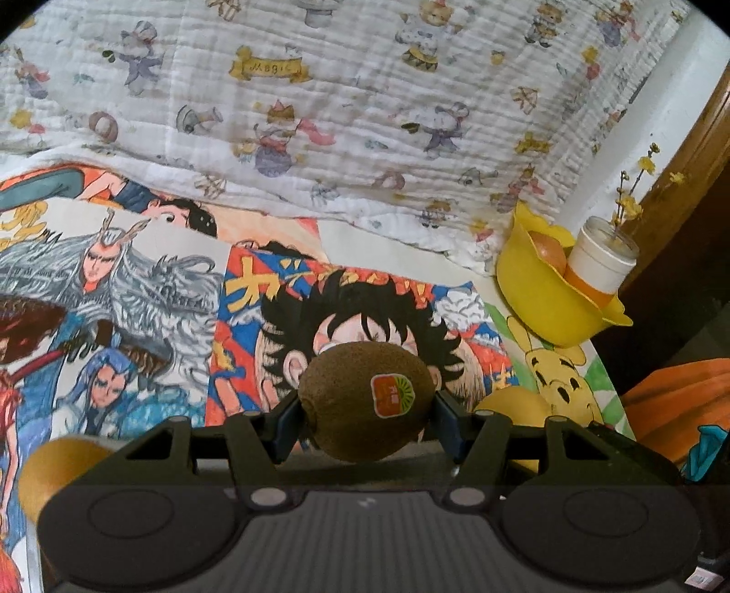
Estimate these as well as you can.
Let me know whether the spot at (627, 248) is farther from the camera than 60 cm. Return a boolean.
false

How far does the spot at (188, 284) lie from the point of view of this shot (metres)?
approximately 0.233 m

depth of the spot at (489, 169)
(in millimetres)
approximately 355 mm

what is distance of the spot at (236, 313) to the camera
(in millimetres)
approximately 242 mm

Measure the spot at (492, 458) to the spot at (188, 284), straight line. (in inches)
approximately 9.4 in

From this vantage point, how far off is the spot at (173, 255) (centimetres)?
approximately 23.9 cm

